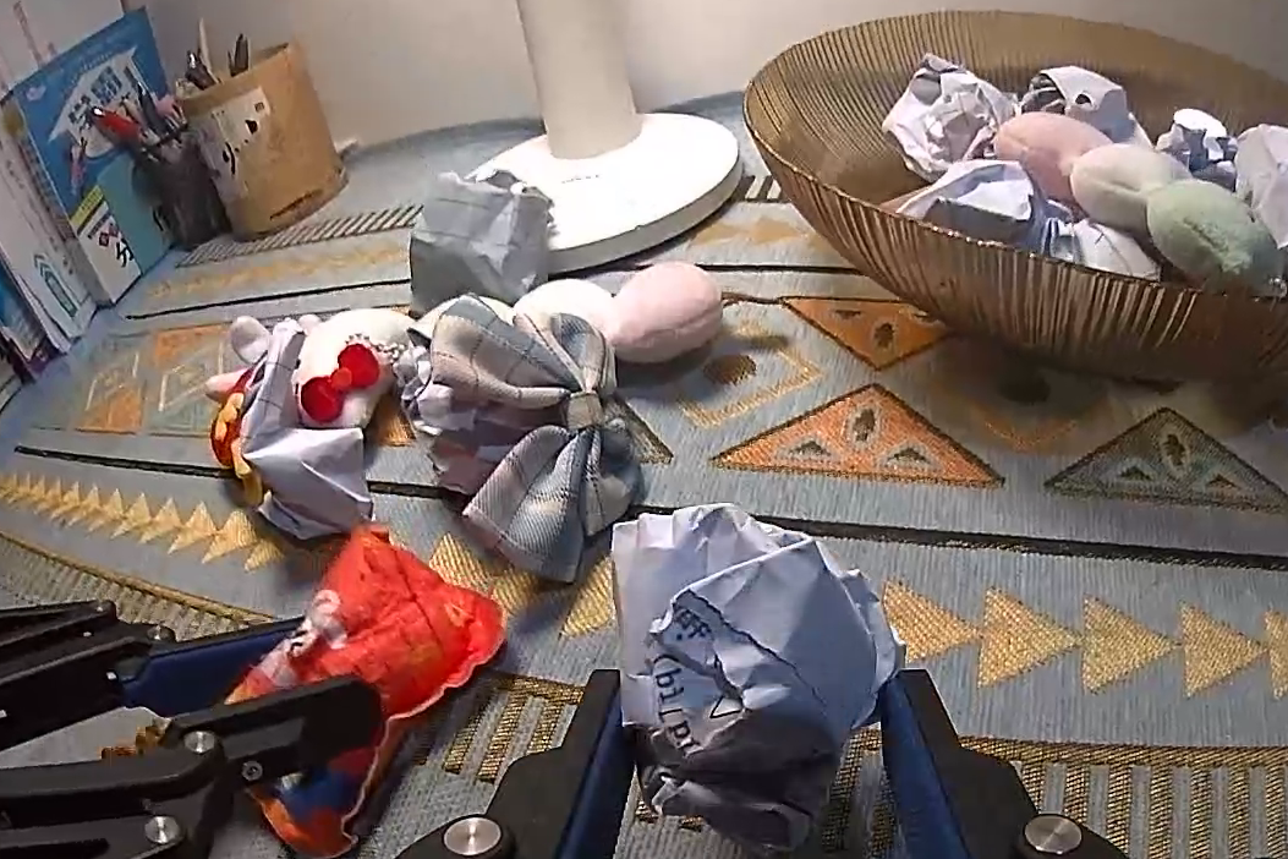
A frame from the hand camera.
In this picture, how far from the camera is the ribbed gold bowl located at x=1050, y=291?
A. 0.079 m
B. 0.038 m
C. 0.349 m
D. 0.166 m
-> D
How far apart are the ribbed gold bowl located at x=1050, y=291 and the crumpled paper ball located at x=743, y=658 in real space, point to point?
A. 0.075 m
B. 0.119 m
-> B
With the gripper opened to 0.02 m, will the crumpled paper ball located at x=743, y=658 fit between the fingers?
A. No
B. Yes
-> A
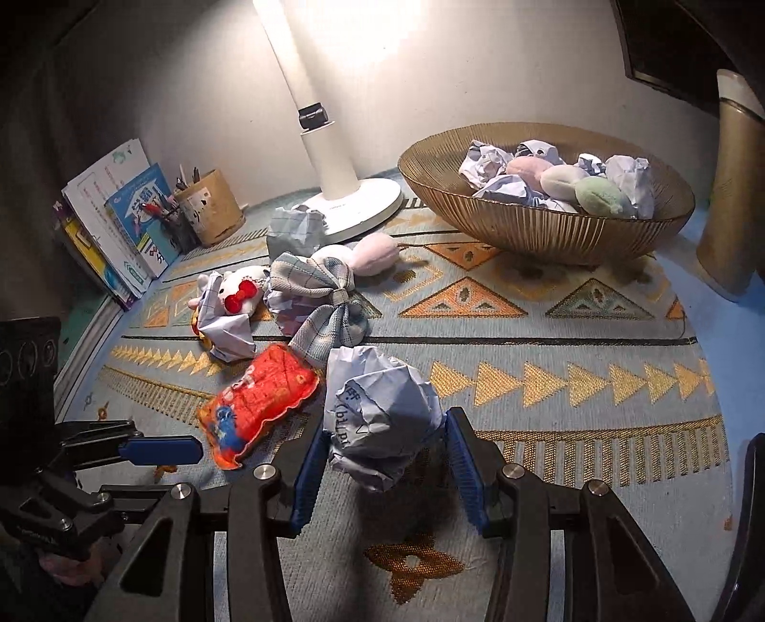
In this picture, how far from the camera is the crumpled paper ball located at x=379, y=421?
A. 0.091 m
B. 0.045 m
-> A
How far apart are the red bow located at x=249, y=289 and the patterned blue-and-gold table mat located at x=573, y=335 in real space, point to point?
A. 0.436 m
B. 0.769 m
C. 0.247 m
-> C
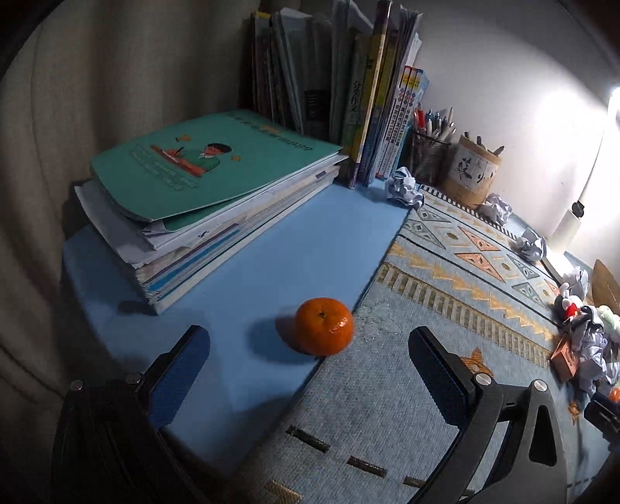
In this picture, how far from the camera is the patterned mat located at x=446, y=310?
A. 0.188 m
B. 0.041 m
C. 0.087 m
-> A
How far apart are the bamboo cup located at x=471, y=173 and the patterned mat located at x=446, y=310 in real space, point to point?
A. 0.297 m
B. 0.542 m
-> A
